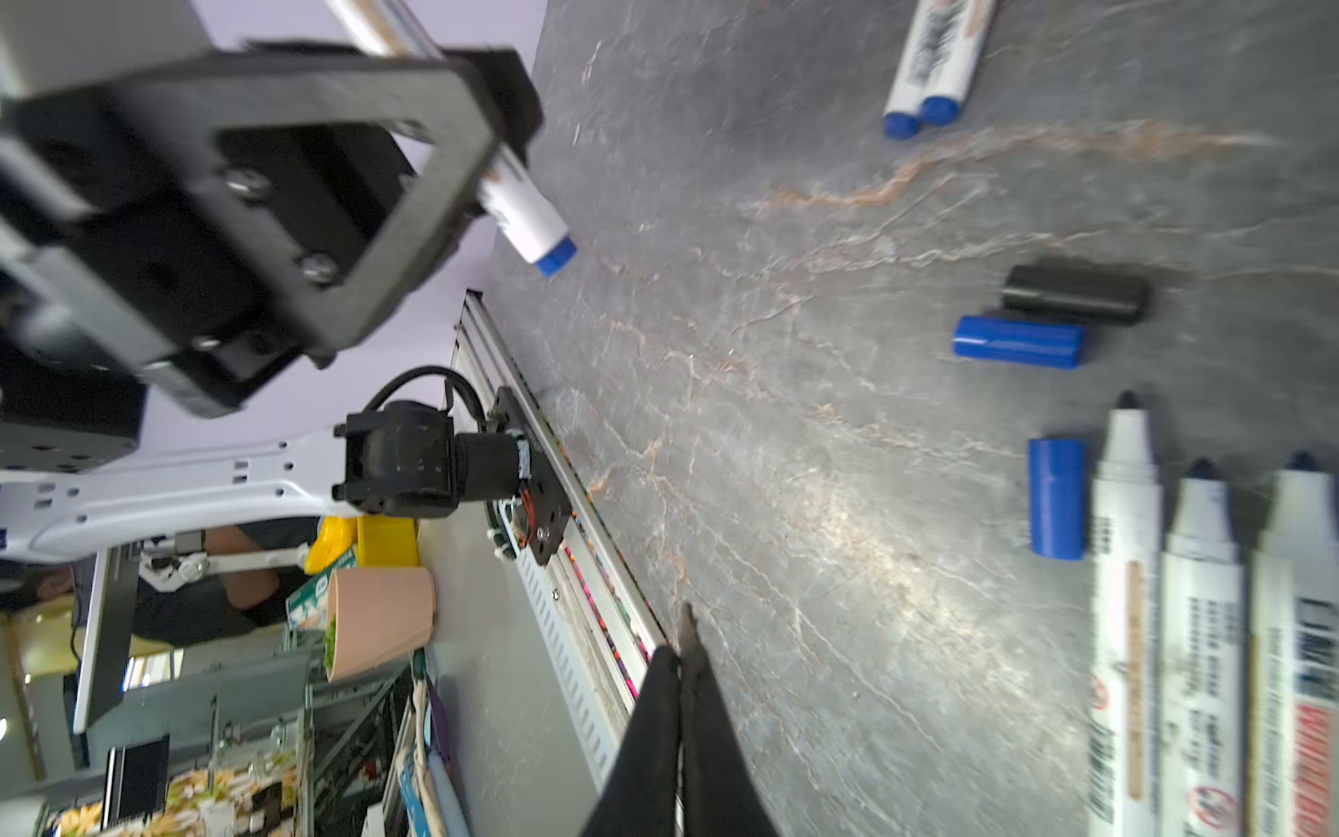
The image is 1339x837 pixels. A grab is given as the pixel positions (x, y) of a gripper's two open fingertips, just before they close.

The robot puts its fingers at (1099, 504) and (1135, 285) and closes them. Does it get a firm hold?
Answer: No

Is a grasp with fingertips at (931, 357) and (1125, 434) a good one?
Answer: No

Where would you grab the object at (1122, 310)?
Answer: [[1024, 402], [1071, 235]]

